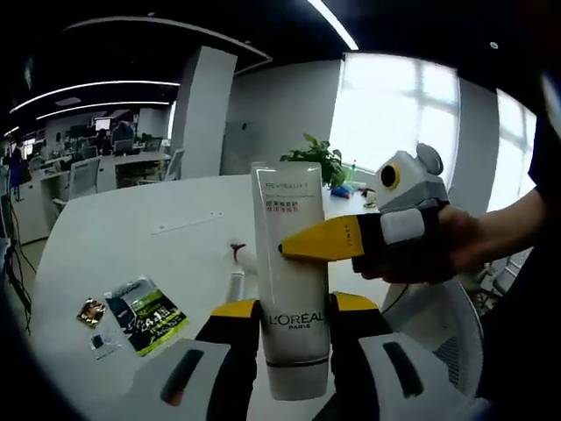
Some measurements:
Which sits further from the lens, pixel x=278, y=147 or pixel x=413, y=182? pixel x=278, y=147
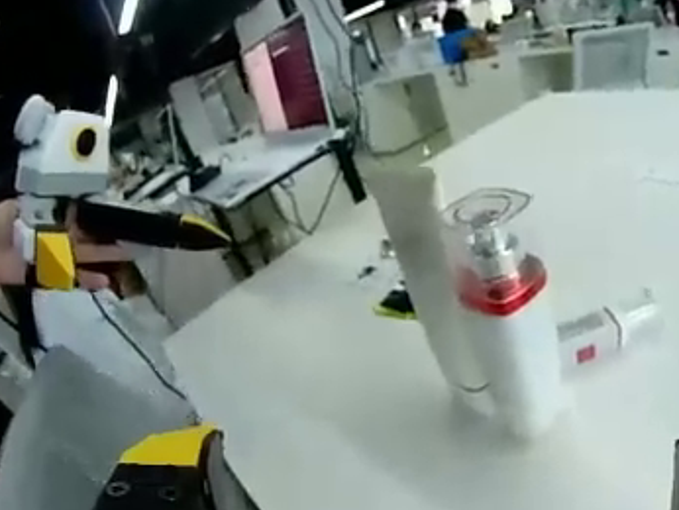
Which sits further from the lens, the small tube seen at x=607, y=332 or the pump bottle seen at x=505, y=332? the small tube
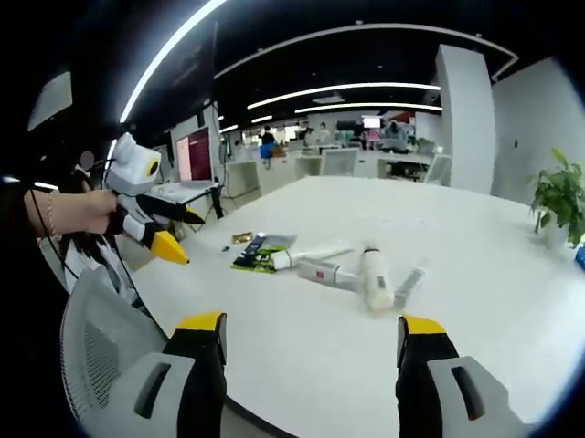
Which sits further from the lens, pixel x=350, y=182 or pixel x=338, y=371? pixel x=350, y=182
